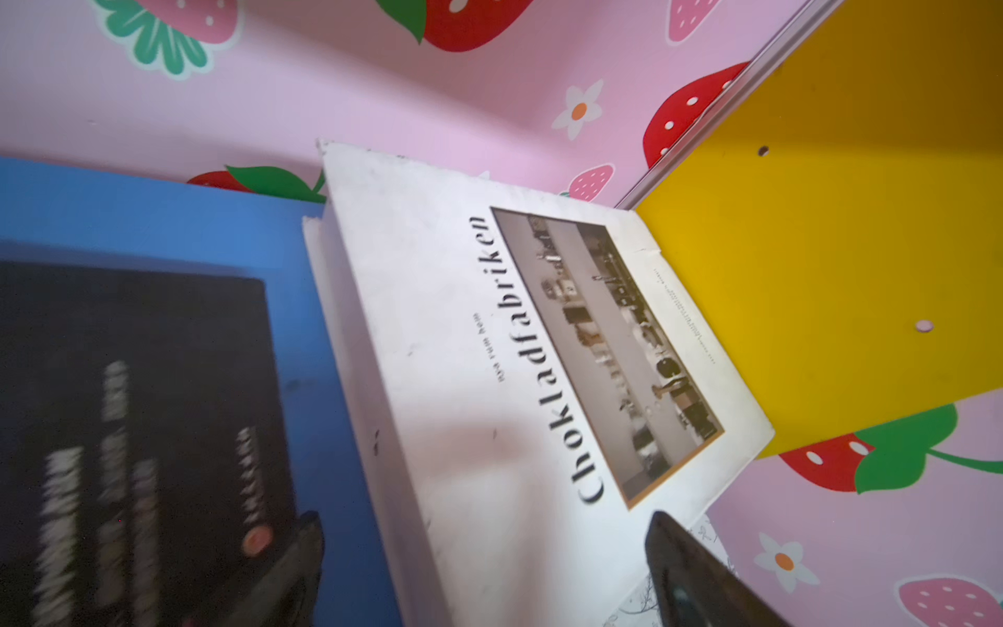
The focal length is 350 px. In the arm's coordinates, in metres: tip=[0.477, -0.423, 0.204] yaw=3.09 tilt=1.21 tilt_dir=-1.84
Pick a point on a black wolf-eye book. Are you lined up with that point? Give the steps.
Black wolf-eye book: pixel (148, 479)
Where the gripper would land if it went straight down: (472, 537)
Offset right in the picture ≈ -0.081 m
Offset up in the picture ≈ 0.009 m
Picture right, in the arm's axes = (cos(yaw), sin(yaw)) = (cos(3.09), sin(3.09)) = (-0.999, 0.052)
Picture up, in the arm's axes = (-sin(yaw), cos(yaw)) = (-0.052, -0.999)
Move = offset right × picture right + offset up × picture up = -0.081 × (-0.999, 0.052) + 0.009 × (-0.052, -0.999) = (0.080, -0.013) m
Goal = tip + move = (0.477, -0.423) + (0.080, -0.013) = (0.557, -0.436) m
Distance to move = √(0.080² + (-0.013)²) = 0.081 m
Lined up (within 0.02 m)? 0.081 ≥ 0.02, so no
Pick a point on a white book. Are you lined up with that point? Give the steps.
White book: pixel (551, 403)
Where the gripper would land if it went straight down: (472, 537)
Offset right in the picture ≈ 0.034 m
Offset up in the picture ≈ 0.047 m
Picture right, in the arm's axes = (cos(yaw), sin(yaw)) = (cos(3.09), sin(3.09)) = (-0.999, 0.052)
Picture up, in the arm's axes = (-sin(yaw), cos(yaw)) = (-0.052, -0.999)
Move = offset right × picture right + offset up × picture up = 0.034 × (-0.999, 0.052) + 0.047 × (-0.052, -0.999) = (-0.036, -0.045) m
Goal = tip + move = (0.477, -0.423) + (-0.036, -0.045) = (0.441, -0.468) m
Distance to move = √((-0.036)² + (-0.045)²) = 0.058 m
Lined up (within 0.02 m)? 0.058 ≥ 0.02, so no
